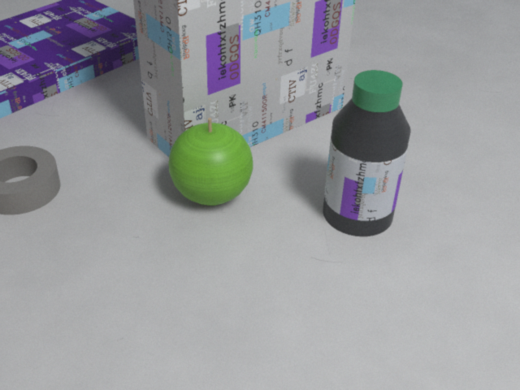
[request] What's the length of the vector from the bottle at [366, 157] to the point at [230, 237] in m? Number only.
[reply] 0.110
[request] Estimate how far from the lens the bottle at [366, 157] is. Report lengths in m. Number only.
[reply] 0.411
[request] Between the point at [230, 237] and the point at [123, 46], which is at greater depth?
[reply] point at [123, 46]
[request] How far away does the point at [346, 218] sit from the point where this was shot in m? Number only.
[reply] 0.446
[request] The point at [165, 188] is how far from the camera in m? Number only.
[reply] 0.489
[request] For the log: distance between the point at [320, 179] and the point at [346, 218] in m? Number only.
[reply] 0.065
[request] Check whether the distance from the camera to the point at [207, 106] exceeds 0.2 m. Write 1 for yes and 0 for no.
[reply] 1
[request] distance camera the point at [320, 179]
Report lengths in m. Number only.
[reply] 0.503
